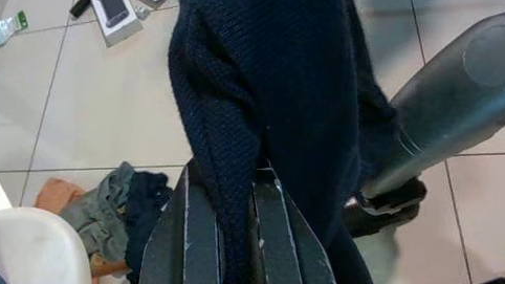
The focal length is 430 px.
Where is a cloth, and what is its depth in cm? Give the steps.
Location: (149, 191)
Edge pixels: (128, 279), (154, 174)
Span in pixels = sqrt((154 - 128)^2 + (279 - 174)^2) = 108 px
Real span ≈ 25.2 cm
Distance from the camera = focal length * real span / span in pixels = 430 * 25.2 / 108 = 100.3 cm
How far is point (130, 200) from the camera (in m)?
1.03
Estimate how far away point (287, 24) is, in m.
0.09
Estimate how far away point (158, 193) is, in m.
1.03
